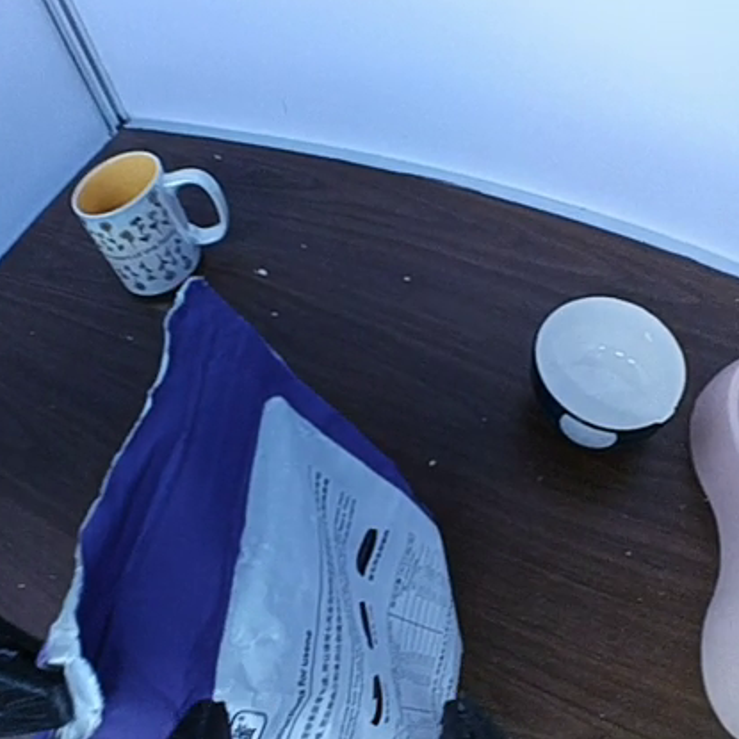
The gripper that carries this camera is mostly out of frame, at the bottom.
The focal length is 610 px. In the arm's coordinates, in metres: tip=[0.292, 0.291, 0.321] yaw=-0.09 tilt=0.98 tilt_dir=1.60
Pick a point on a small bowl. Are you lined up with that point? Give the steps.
Small bowl: pixel (609, 367)
Going straight down, the gripper lands at: (394, 732)
Offset right in the picture: about 0.170 m
Offset up in the picture: about 0.245 m
Picture right, in the arm's axes = (cos(yaw), sin(yaw)) = (cos(-0.09), sin(-0.09)) = (0.996, -0.090)
Picture up, in the arm's axes = (-sin(yaw), cos(yaw)) = (0.090, 0.996)
Move = offset right * picture right + offset up * picture up = 0.170 * (0.996, -0.090) + 0.245 * (0.090, 0.996) = (0.191, 0.229) m
New position = tip + move = (0.292, 0.291) + (0.191, 0.229) = (0.483, 0.520) m
Length of the move = sqrt(0.191^2 + 0.229^2) = 0.298 m
Lined up (within 0.02 m)? 0.298 >= 0.02, so no
